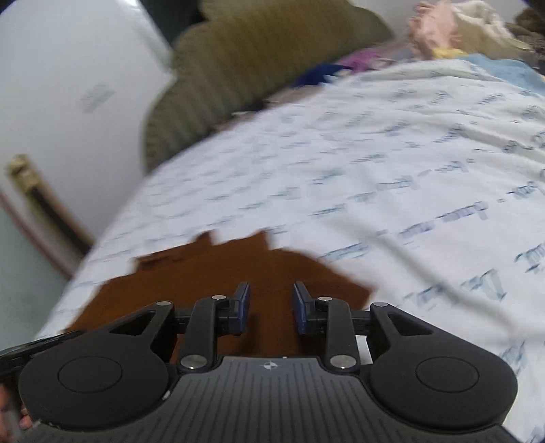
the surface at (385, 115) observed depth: 14in
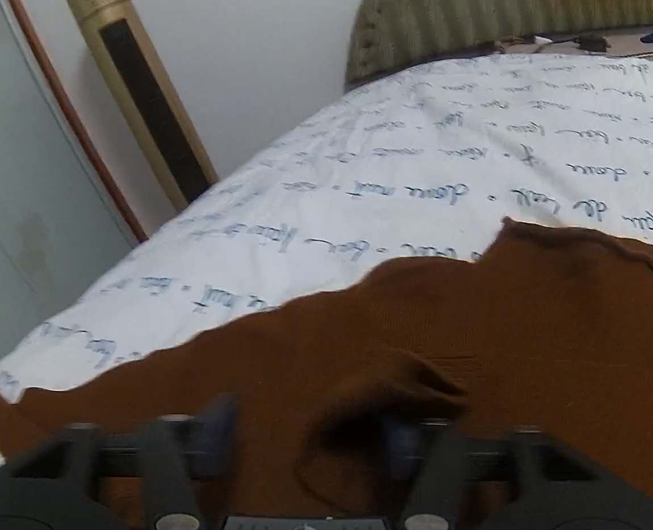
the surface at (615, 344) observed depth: 6in
